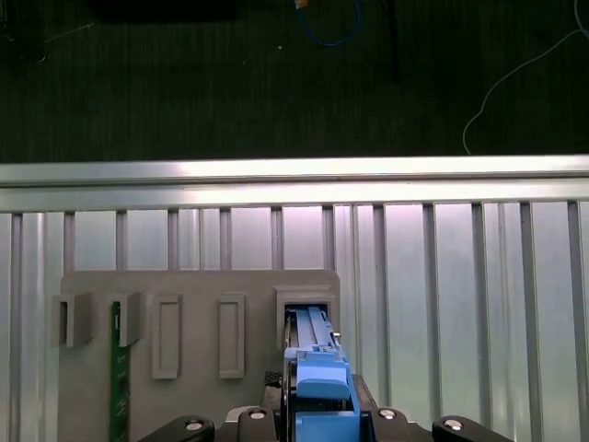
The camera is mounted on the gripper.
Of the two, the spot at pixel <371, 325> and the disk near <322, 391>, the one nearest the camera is the disk near <322, 391>.
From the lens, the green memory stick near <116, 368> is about 248 mm away.
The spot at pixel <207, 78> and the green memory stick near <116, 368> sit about 977 mm from each other.
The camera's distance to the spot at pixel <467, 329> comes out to 284 mm.
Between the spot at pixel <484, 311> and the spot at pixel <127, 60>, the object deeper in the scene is the spot at pixel <127, 60>.
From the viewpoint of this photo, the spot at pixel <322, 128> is 1060 mm away.
